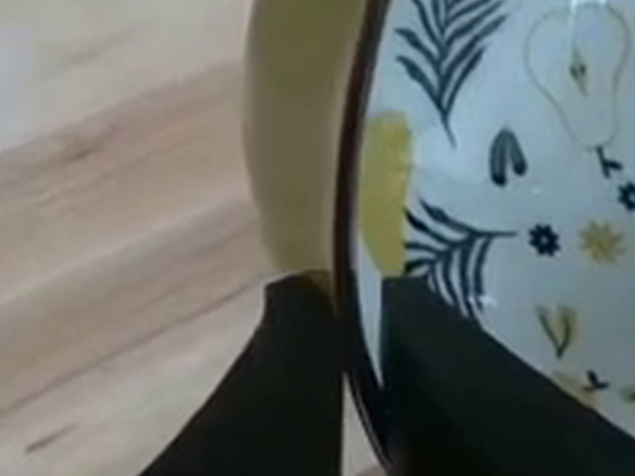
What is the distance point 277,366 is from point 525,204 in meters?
0.088

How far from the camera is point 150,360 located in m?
0.322

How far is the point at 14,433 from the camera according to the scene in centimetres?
30.1

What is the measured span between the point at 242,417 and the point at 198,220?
0.806 ft

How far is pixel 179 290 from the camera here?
32.2 cm

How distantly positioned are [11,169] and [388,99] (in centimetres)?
16.2

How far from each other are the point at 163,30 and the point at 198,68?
0.054ft

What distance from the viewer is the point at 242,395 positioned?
7.9 cm

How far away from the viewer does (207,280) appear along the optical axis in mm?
327

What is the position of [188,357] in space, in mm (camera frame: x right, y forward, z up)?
(-41, 331, -37)

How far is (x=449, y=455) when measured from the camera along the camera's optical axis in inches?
3.02

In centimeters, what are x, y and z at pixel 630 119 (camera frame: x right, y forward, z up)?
(5.0, 16.7, 1.9)

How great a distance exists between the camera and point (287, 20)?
0.347 feet

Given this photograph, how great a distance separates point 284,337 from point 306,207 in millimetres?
15

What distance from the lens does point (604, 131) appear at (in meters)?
0.167

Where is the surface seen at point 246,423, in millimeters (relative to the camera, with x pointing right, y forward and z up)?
(-5, 74, -13)

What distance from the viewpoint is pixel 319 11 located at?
0.328 feet
